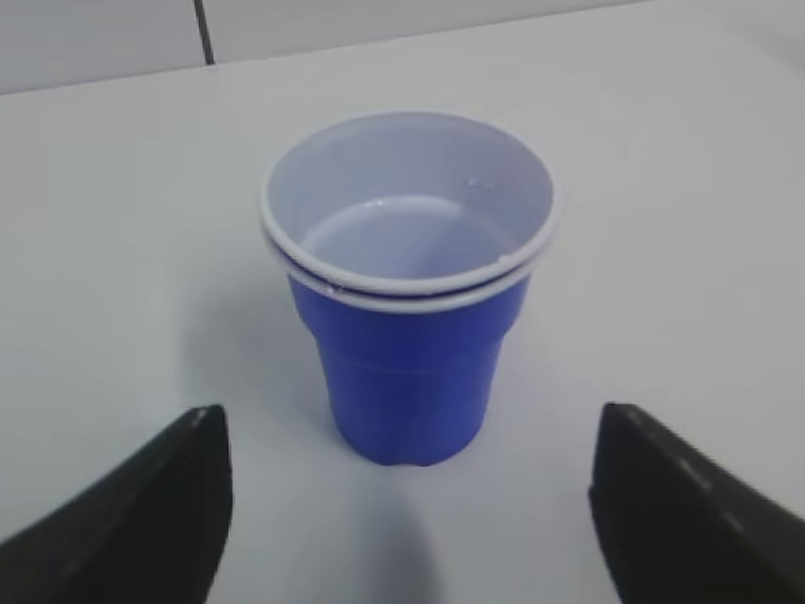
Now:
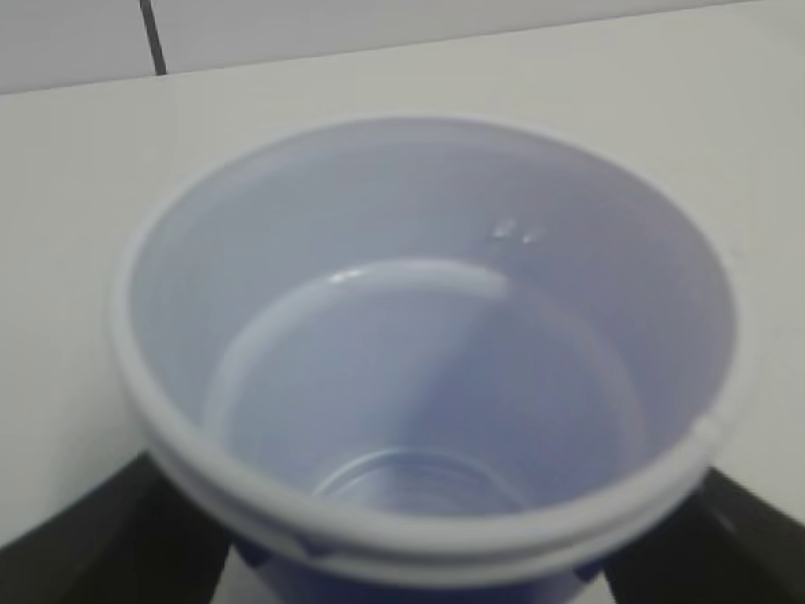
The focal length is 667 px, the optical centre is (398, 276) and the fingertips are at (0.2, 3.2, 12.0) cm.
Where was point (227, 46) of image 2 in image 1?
[263, 40]
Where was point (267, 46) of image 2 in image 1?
[294, 39]
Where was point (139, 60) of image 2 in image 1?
[191, 52]
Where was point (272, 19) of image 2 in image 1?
[298, 17]
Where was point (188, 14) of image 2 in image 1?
[231, 14]
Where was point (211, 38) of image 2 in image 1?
[250, 33]
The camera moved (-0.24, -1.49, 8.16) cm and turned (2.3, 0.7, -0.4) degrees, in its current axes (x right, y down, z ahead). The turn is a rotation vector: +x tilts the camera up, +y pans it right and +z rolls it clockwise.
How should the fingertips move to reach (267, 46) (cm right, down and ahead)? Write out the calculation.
Same point in image 1: (294, 39)
Lens distortion: small
Without the rotation = (294, 39) rotated by (-2.3, -0.7, 0.4) degrees = (289, 68)
Shift in x = 289 - 267 = 22 px
Pixels from centre = 289 - 398 = -109 px
Depth = (focal length * move right - pixels from centre * move ahead) / shift = (667 * (-0.24) - (-109) * 8.16) / 22 = (-160.08 - (-889.44)) / 22 = 729.36 / 22 = 33.2 cm
Right of the camera = (x - centre x) * depth / focal length = (267 - 398) * 33.2 / 667 = -6.5 cm
Down from the camera = (y - centre y) * depth / focal length = (46 - 276) * 33.2 / 667 = -11.4 cm
Offset = (right, down, depth) - fingertips = (-6.5, -11.4, 33.2) - (0.2, 3.2, 12.0) = (-6.7, -14.6, 21.2) cm
Would the fingertips close on that exact spot? no
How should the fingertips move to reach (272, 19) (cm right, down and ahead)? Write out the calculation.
Same point in image 1: (298, 17)
Lens distortion: small
Without the rotation = (298, 17) rotated by (-2.3, -0.7, 0.4) degrees = (293, 46)
Shift in y = 46 - 19 = 27 px
Pixels from centre = 46 - 276 = -230 px
Depth = (focal length * move down - pixels from centre * move ahead) / shift = (667 * (-1.49) - (-230) * 8.16) / 27 = (-993.83 - (-1876.8)) / 27 = 882.97 / 27 = 32.7 cm
Right of the camera ~ -6.1 cm
Down from the camera ~ -12.5 cm
Offset = (right, down, depth) - fingertips = (-6.1, -12.5, 32.7) - (0.2, 3.2, 12.0) = (-6.3, -15.7, 20.7) cm
Would the fingertips close on that exact spot? no
